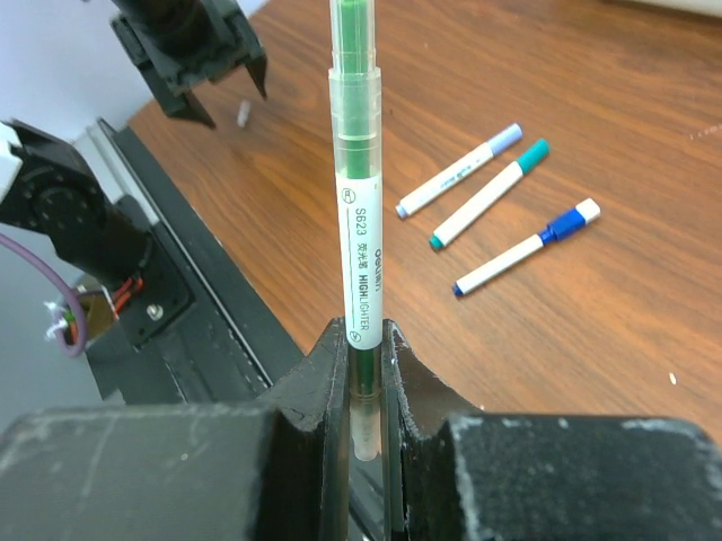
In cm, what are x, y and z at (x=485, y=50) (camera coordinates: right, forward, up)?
(11.3, 43.1, 22.3)

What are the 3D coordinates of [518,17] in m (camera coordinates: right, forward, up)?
(0.147, 0.436, 0.258)

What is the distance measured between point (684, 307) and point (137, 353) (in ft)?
1.40

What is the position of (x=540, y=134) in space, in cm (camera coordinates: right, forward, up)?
(14.1, 36.5, 11.8)

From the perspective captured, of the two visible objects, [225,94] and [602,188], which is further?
[225,94]

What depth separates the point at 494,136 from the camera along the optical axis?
0.38 m

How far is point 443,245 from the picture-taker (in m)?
0.34

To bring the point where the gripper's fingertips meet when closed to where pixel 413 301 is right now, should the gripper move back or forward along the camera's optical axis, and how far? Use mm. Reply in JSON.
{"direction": "forward", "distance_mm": 187}

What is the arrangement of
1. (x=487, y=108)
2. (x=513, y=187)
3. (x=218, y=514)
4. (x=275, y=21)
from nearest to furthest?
1. (x=218, y=514)
2. (x=513, y=187)
3. (x=487, y=108)
4. (x=275, y=21)

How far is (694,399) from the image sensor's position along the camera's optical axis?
24.9 cm

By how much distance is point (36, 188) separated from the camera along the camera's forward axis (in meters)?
0.33

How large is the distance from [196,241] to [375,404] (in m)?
0.37

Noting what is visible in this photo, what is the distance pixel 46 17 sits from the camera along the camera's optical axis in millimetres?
523

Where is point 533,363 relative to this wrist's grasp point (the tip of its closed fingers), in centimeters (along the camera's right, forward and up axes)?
(10.7, 13.8, -3.8)

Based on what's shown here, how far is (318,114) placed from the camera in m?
0.47

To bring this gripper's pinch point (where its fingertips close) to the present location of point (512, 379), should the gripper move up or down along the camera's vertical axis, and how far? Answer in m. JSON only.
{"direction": "down", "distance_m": 0.048}

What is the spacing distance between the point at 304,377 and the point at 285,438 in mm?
56

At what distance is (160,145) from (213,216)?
0.17 m

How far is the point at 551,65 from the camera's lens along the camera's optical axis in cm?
39.4

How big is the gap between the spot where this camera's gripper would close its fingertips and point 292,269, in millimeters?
251

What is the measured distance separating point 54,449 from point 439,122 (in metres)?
0.42

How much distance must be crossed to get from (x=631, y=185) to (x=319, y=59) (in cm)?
37.0

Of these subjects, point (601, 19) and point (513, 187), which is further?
point (601, 19)

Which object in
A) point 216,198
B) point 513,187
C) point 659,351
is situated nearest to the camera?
point 659,351

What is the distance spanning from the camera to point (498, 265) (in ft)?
1.05

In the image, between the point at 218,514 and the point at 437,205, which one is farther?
the point at 437,205

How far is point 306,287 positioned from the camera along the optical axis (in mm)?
377
